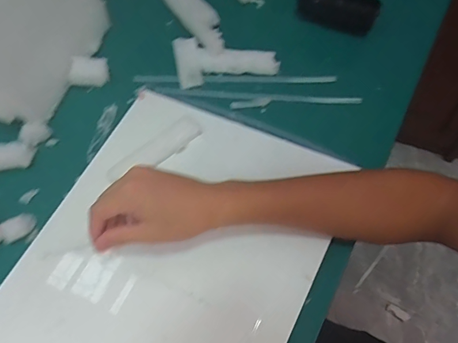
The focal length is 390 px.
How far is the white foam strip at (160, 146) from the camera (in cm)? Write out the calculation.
Edges: (110, 183), (197, 123)
Actual span: about 12.8 cm
Apparent span = sqrt((197 - 110)^2 + (183 - 123)^2) = 106 px
Distance = focal length * actual span / apparent span = 390 * 12.8 / 106 = 47.1 cm
